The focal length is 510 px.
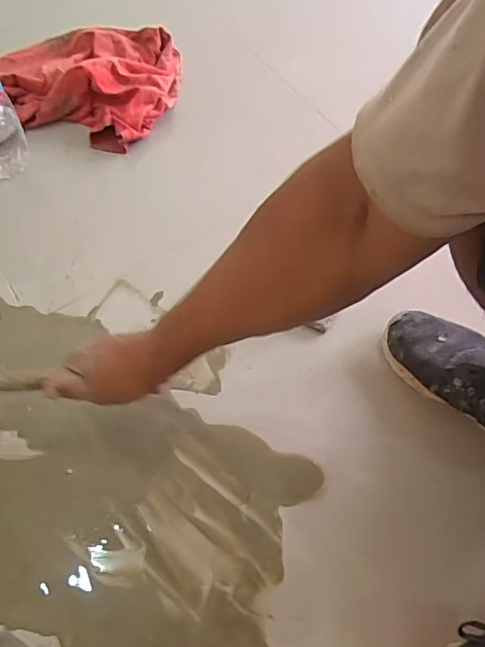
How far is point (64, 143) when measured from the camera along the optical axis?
34.78 inches

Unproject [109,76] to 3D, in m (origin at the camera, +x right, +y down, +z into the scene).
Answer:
(-0.216, -0.395, 0.865)

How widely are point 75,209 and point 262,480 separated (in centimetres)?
52.9

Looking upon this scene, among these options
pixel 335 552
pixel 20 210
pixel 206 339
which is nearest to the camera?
pixel 206 339

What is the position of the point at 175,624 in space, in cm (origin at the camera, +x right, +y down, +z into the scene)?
(-7.1, 32.0, 50.8)

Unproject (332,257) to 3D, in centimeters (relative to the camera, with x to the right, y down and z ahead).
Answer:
(6.3, -4.4, 36.1)

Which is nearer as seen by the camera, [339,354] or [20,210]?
[339,354]

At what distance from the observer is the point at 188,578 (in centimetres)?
53.5

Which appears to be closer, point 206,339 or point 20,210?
point 206,339

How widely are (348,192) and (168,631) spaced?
0.464 metres

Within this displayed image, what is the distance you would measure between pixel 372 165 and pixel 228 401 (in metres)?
0.413

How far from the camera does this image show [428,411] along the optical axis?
633 mm

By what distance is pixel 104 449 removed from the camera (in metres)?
0.608

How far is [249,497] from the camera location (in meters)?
0.583

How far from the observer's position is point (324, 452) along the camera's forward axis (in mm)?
612

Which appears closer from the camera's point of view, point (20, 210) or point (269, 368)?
point (269, 368)

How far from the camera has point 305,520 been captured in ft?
1.864

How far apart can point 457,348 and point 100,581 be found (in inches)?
19.88

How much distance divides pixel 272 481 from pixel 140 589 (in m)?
0.190

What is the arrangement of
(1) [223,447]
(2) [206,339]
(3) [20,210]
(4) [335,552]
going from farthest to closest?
(3) [20,210] → (1) [223,447] → (4) [335,552] → (2) [206,339]

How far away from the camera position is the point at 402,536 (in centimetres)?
55.4

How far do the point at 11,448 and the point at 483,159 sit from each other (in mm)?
582

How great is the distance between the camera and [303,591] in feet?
1.733
